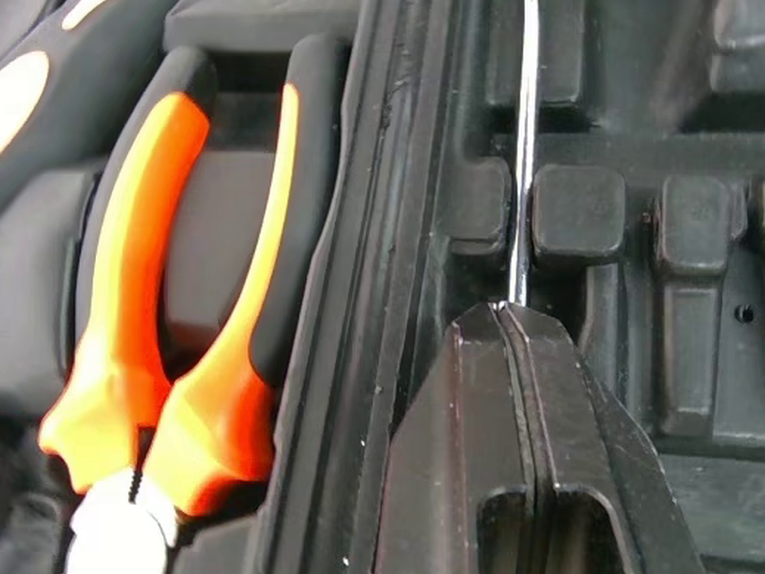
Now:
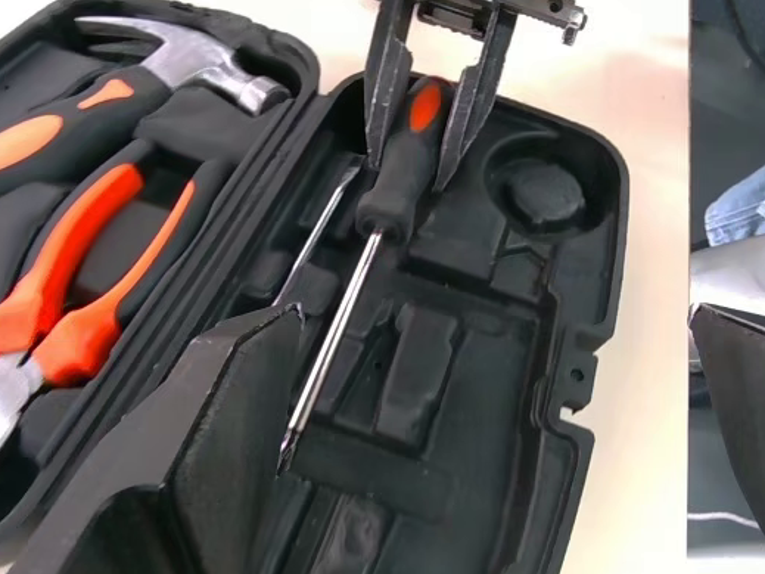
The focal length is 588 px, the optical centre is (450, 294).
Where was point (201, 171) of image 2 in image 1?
[297, 63]
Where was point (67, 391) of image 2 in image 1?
[226, 529]
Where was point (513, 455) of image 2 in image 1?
out of view
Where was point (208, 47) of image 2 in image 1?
out of view
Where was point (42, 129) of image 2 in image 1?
[22, 81]
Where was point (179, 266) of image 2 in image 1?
[329, 239]
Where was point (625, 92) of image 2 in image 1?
out of view
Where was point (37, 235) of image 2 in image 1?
[79, 258]
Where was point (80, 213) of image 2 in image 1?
[130, 199]
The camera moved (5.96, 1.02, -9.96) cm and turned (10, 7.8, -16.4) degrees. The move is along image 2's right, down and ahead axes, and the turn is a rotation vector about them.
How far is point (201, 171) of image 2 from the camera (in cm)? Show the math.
Match in image 1: (297, 63)
Lens distortion: small
Without the rotation = (297, 63) rotated by (-10, -7.8, 16.4) degrees = (278, 124)
Parallax in x = 278 - 201 = 77 px
Pixels from centre = 278 - 450 = -172 px
Depth = (focal length · move right - pixels from centre · move ahead) / parallax = (588 · 5.96 - (-172) · (-9.96)) / 77 = (3504.48 - 1713.12) / 77 = 1791.36 / 77 = 23.3 cm
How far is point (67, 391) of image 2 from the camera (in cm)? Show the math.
Match in image 1: (226, 529)
Lens distortion: small
Without the rotation = (226, 529) rotated by (-10, -7.8, 16.4) degrees = (20, 580)
Parallax in y = 580 - 391 = 189 px
Pixels from centre = 580 - 294 = 286 px
Depth = (focal length · move down - pixels from centre · move ahead) / parallax = (588 · 1.02 - 286 · (-9.96)) / 189 = (599.76 - (-2848.56)) / 189 = 3448.32 / 189 = 18.2 cm
